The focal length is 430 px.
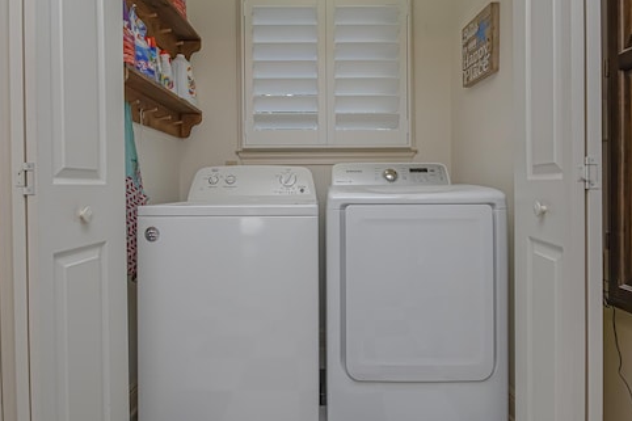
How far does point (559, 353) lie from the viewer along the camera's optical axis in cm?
117

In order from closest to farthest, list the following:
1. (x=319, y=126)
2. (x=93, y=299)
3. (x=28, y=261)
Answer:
(x=28, y=261) < (x=93, y=299) < (x=319, y=126)

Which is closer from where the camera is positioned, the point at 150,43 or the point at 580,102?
the point at 580,102

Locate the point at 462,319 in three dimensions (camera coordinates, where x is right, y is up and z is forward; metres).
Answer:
(0.53, -0.39, 1.60)

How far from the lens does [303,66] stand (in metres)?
2.32

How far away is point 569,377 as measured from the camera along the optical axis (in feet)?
3.68

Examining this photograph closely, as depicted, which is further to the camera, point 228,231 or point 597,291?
point 228,231

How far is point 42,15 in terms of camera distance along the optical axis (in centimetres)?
101

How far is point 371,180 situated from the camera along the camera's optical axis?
6.98 ft

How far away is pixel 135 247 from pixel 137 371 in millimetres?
532

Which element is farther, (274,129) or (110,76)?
(274,129)

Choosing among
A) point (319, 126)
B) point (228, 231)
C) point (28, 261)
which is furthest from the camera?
point (319, 126)

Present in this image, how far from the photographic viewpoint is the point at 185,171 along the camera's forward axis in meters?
2.42

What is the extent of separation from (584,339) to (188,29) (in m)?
2.12

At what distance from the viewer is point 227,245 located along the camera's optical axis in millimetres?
1574

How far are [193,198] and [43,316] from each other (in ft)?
3.41

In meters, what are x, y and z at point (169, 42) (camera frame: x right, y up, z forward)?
(-0.78, 0.90, 2.24)

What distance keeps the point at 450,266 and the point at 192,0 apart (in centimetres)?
199

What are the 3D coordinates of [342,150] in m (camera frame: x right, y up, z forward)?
(0.15, 0.34, 2.41)

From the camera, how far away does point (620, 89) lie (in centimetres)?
111

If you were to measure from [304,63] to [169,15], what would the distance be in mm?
726

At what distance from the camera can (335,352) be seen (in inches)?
64.2

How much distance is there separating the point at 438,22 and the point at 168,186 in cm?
174
